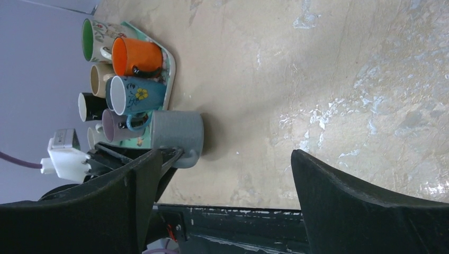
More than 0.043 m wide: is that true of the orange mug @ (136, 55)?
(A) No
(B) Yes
(B) Yes

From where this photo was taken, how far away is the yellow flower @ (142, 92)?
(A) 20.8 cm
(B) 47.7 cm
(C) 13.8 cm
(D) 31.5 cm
(B) 47.7 cm

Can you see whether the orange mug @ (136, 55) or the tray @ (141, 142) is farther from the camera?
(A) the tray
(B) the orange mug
(A) the tray

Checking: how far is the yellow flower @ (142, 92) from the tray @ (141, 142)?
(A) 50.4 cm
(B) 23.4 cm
(B) 23.4 cm

